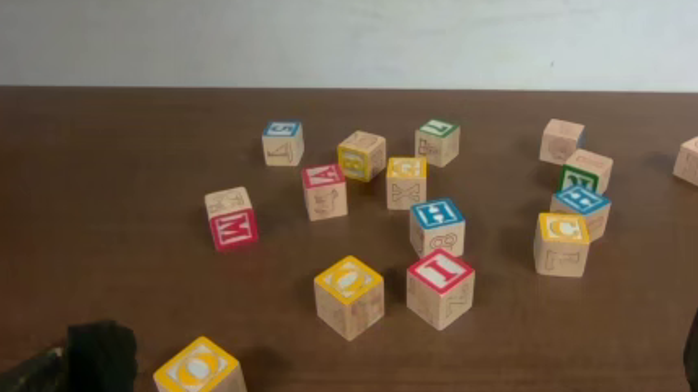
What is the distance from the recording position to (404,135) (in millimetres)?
527

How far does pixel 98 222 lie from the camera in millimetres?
437

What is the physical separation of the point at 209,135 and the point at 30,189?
0.161 m

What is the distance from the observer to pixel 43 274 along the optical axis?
389 millimetres

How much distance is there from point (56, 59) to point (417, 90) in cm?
44.8

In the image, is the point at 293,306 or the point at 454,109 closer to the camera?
the point at 293,306

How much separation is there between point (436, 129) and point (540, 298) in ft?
0.622

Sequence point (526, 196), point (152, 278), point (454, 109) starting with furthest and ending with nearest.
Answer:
1. point (454, 109)
2. point (526, 196)
3. point (152, 278)

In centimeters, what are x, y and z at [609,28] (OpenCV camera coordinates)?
(29.0, -18.6, 55.4)

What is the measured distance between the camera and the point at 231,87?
0.659 meters

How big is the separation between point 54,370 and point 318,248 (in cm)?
31.2

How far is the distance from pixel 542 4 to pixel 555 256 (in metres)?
0.334

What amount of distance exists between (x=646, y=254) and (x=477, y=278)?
0.125m

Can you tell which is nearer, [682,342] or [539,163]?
[682,342]

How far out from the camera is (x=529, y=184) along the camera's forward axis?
440mm

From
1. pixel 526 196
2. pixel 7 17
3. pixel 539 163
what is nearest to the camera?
pixel 526 196

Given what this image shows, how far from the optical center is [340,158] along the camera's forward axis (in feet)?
1.514

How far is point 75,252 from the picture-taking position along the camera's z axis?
40.7cm

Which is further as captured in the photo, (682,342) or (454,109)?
(454,109)

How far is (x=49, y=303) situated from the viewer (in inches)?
14.36

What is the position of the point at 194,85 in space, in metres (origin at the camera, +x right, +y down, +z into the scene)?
(-0.190, -0.138, 0.666)

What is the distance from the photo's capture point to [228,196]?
397mm

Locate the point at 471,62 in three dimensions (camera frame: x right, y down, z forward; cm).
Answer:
(14.3, -15.6, 59.9)
